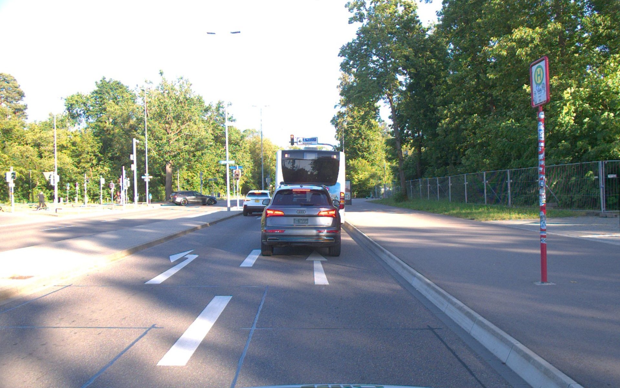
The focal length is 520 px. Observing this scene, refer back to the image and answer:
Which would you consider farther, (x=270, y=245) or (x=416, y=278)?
(x=270, y=245)

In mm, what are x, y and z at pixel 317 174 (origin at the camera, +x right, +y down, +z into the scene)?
(92, -554, 18630)

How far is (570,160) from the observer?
75.3 feet

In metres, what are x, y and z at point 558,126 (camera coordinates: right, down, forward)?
(10.94, -2.76, 23.41)

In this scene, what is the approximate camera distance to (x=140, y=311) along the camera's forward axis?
6.56 m

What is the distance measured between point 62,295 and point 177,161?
6829 cm

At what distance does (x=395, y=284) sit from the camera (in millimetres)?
8634

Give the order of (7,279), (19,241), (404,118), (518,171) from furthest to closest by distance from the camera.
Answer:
1. (404,118)
2. (518,171)
3. (19,241)
4. (7,279)

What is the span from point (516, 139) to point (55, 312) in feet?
81.5

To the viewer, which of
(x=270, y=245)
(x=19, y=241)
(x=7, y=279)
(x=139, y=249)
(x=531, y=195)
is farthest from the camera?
(x=531, y=195)

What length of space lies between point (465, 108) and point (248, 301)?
30.6m

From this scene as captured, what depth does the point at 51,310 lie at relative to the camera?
6604mm

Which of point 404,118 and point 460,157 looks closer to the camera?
point 460,157

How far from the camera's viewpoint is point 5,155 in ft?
260

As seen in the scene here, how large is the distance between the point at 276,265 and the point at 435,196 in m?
32.4

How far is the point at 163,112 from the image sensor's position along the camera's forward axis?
73.0 meters

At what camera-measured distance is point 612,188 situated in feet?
73.3

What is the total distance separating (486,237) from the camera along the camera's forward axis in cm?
1386

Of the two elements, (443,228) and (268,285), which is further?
(443,228)

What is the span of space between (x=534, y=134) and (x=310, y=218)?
1651cm

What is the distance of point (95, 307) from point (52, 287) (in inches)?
73.1

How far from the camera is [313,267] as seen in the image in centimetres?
1050

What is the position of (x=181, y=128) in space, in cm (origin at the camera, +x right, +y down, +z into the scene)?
(-1904, -846, 7435)
